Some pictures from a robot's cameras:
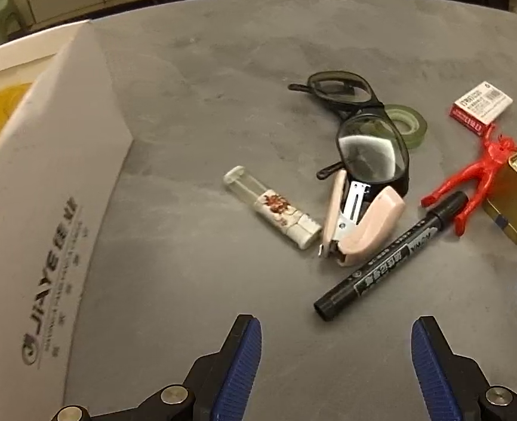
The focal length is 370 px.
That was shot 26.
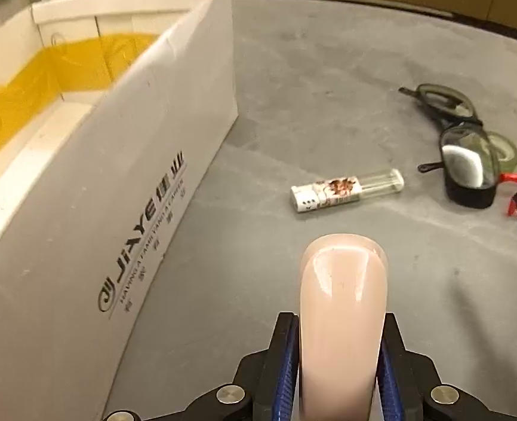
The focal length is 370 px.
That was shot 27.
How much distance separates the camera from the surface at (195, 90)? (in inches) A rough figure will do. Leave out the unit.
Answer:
9
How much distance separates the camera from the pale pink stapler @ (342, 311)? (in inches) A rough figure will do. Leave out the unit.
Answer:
4
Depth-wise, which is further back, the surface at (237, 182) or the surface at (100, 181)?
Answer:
surface at (237, 182)
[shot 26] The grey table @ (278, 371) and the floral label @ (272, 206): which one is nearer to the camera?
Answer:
grey table
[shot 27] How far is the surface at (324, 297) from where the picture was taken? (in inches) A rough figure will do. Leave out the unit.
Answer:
4
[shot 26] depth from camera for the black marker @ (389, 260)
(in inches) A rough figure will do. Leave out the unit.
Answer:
8
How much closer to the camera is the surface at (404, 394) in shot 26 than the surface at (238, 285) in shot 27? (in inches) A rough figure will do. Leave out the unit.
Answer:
2
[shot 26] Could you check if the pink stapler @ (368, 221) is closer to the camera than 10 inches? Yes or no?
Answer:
yes
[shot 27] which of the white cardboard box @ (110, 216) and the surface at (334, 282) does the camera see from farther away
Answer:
white cardboard box @ (110, 216)
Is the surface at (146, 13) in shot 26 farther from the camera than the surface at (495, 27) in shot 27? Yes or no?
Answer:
no
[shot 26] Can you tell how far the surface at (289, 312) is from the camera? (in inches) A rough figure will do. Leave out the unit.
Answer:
8
